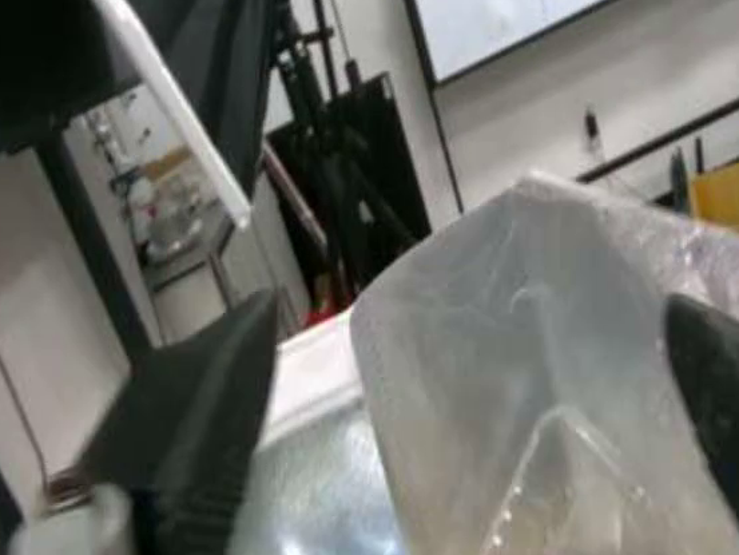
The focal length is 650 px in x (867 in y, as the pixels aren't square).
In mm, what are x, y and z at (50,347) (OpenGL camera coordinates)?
(-528, -89, -1117)

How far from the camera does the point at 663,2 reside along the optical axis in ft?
8.513

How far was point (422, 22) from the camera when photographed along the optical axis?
2.272m

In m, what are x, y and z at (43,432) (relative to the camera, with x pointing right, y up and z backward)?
(-0.509, -0.184, -1.051)

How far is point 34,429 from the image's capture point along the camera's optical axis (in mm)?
1035

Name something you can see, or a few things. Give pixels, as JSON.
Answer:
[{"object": "liner", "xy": [469, 344]}]

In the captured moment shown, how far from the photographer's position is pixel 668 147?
8.982 ft

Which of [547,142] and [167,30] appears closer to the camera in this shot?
[167,30]

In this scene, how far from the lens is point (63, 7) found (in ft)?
3.568

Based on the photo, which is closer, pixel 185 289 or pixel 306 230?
pixel 185 289

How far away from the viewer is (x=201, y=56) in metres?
1.107

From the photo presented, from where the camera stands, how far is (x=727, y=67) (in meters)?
2.689

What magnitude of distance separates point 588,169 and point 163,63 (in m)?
2.117

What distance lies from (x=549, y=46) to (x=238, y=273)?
58.76 inches

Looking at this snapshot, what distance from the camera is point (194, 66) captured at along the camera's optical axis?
43.37 inches

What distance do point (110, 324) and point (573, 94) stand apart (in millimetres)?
2042

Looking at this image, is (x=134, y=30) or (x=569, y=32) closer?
(x=134, y=30)

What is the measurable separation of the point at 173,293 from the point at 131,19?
73.9 cm
